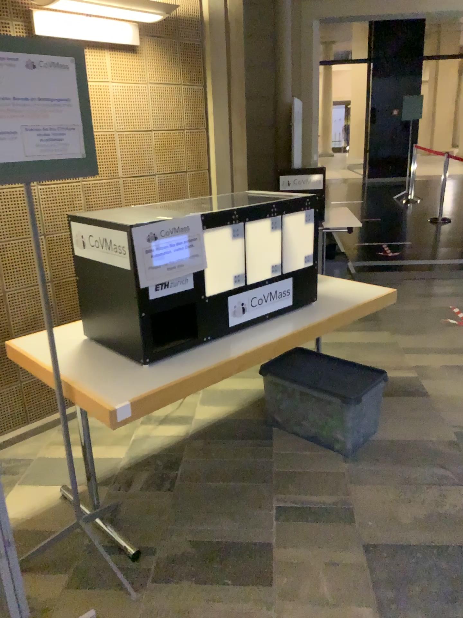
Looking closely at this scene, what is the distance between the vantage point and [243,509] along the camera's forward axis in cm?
220

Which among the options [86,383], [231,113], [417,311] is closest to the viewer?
[86,383]

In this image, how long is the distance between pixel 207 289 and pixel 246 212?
0.35 meters

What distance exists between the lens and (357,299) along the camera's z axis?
255 cm

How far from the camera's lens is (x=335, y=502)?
7.29 feet

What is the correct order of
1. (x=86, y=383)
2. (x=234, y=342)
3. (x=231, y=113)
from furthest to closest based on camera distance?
(x=231, y=113), (x=234, y=342), (x=86, y=383)

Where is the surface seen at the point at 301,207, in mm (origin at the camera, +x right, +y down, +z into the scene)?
(313, -416, 2271)

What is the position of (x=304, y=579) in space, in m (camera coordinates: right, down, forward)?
(0.26, 0.99, 1.84)

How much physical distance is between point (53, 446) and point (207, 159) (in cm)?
200

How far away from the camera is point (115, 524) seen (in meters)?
2.12

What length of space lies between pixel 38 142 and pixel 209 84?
2.02m

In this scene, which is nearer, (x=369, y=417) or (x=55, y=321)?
(x=369, y=417)

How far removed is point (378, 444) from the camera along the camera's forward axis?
2.62 m

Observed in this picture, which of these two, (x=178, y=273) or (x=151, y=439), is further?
(x=151, y=439)

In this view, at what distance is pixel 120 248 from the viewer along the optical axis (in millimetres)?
1790

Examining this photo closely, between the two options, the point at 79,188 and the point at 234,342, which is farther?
the point at 79,188

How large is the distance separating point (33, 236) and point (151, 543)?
1358mm

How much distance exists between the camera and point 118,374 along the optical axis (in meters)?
1.82

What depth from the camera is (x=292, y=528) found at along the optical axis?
6.84 ft

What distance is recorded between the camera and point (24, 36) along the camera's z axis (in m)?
1.91

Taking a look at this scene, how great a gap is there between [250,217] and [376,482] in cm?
132

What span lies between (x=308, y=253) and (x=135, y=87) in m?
1.43

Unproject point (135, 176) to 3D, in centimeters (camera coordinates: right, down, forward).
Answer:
(-56, -74, 301)
